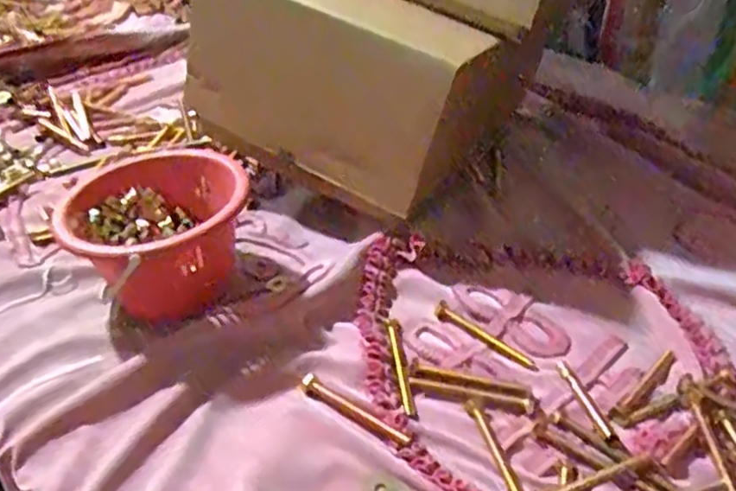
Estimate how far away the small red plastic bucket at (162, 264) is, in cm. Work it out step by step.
Opposite edges: (52, 231), (236, 231)
Actual size: about 17.7 cm
Size in pixels = 236 - 52 = 184 px
Focal length: about 650 px
Distance = focal length * actual size / size in pixels = 650 * 17.7 / 184 = 62.5 cm
